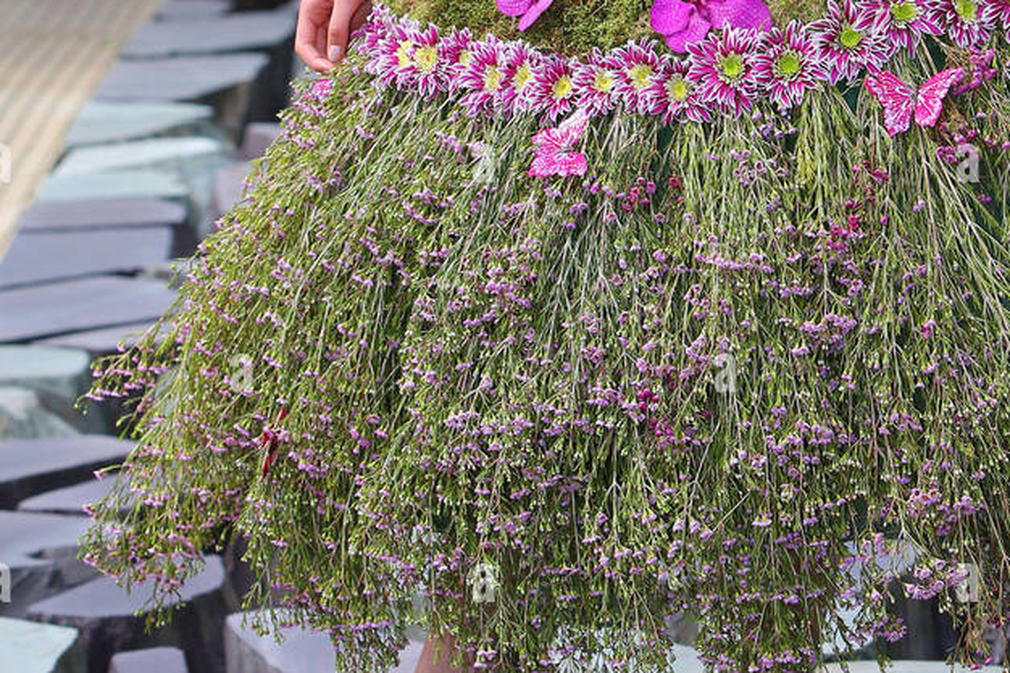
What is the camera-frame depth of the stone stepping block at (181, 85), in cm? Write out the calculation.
Edge pixels: (109, 70), (261, 112)
Actual span across the line of sight ≈ 33.1 cm
Apparent span = √((261 − 109)² + (112 − 70)²) = 158 px
Focal length ≈ 2850 px
Distance = focal length × actual span / apparent span = 2850 × 33.1 / 158 = 597.1 cm
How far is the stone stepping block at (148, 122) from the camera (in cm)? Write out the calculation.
Edge pixels: (66, 135), (213, 116)
Actual span across the line of sight ≈ 29.7 cm
Apparent span = √((213 − 66)² + (135 − 116)²) = 148 px
Distance = focal length × actual span / apparent span = 2850 × 29.7 / 148 = 571.9 cm
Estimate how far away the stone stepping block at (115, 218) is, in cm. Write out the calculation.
Edge pixels: (21, 218), (194, 236)
Actual span across the line of sight ≈ 30.6 cm
Apparent span = √((194 − 21)² + (236 − 218)²) = 174 px
Distance = focal length × actual span / apparent span = 2850 × 30.6 / 174 = 501.2 cm
